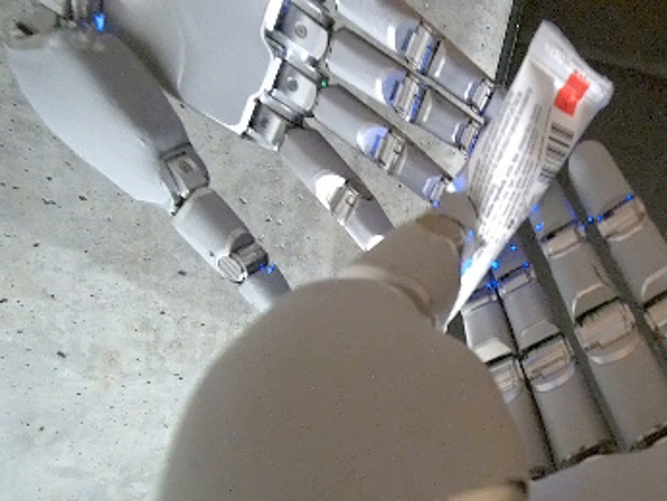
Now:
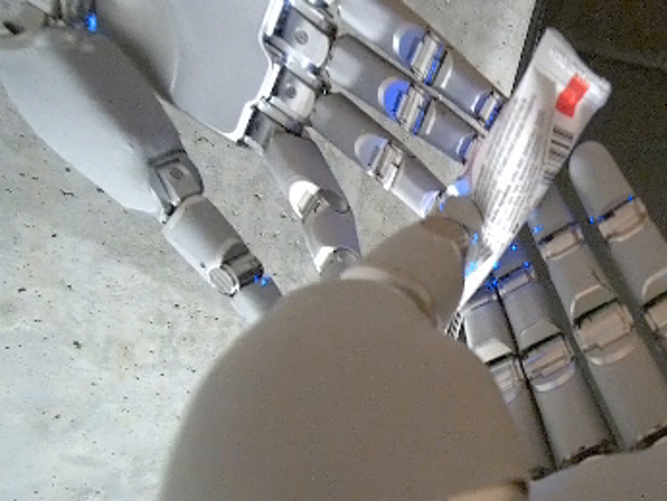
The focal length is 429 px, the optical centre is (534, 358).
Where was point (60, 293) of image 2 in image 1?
[43, 303]
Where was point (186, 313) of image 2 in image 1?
[171, 319]
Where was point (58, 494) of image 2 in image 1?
out of view
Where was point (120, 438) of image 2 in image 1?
[107, 448]
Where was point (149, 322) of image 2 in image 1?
[134, 330]
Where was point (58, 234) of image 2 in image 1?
[40, 243]
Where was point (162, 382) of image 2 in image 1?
[149, 390]
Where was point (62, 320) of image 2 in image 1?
[45, 330]
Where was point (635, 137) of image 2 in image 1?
[611, 135]
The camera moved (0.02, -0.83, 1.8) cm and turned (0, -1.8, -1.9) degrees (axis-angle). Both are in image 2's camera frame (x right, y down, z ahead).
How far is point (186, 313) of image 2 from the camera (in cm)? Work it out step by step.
Same point in image 1: (171, 319)
Lens distortion: small
Corrected for the turn = (171, 319) rotated by (0, 1.8, 1.9) degrees = (195, 309)
Shift in x = 195 - 186 = 9 px, too small to triangulate
Estimated depth ~ 68.2 cm
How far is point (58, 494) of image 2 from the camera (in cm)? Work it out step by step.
Same point in image 1: out of view, so can't triangulate
Estimated depth ~ 72.8 cm
